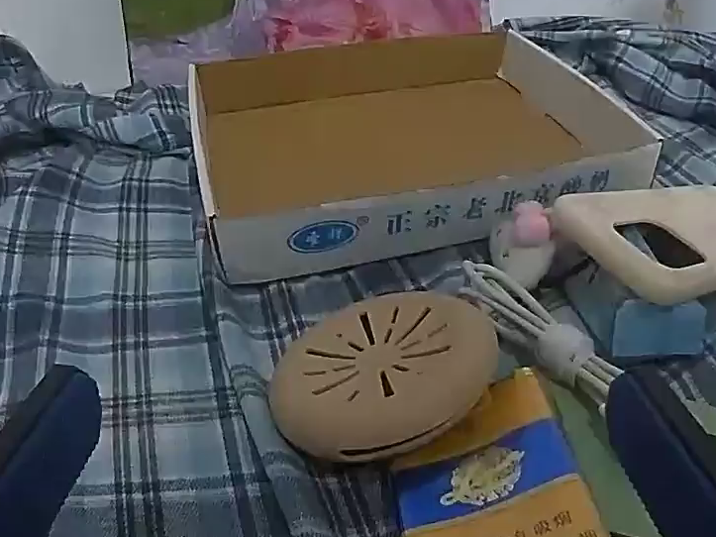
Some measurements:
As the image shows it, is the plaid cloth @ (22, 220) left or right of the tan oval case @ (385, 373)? left
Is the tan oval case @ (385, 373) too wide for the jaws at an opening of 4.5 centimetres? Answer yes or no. yes
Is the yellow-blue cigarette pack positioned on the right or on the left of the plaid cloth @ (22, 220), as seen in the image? right
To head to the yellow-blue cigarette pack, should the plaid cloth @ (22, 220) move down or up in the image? down
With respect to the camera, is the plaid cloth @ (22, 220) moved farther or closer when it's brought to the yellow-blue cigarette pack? closer
